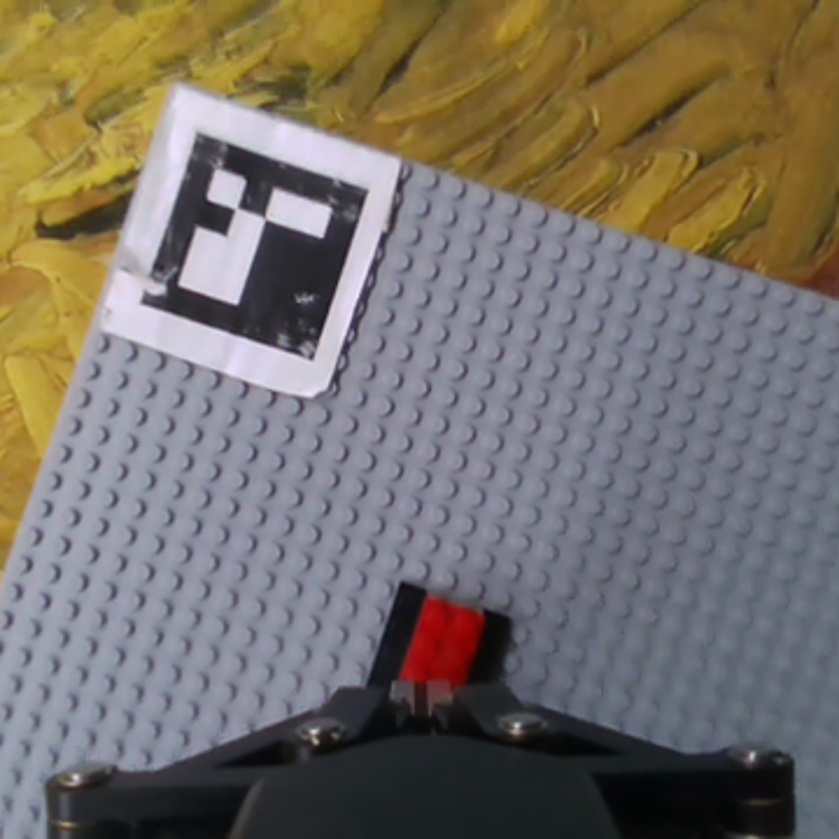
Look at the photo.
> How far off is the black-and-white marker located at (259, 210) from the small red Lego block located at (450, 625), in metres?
0.124 m
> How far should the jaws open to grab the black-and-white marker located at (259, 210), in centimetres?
6.7 cm
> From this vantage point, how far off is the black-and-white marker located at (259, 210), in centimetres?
28.9 cm
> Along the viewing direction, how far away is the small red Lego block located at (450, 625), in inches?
11.0 in
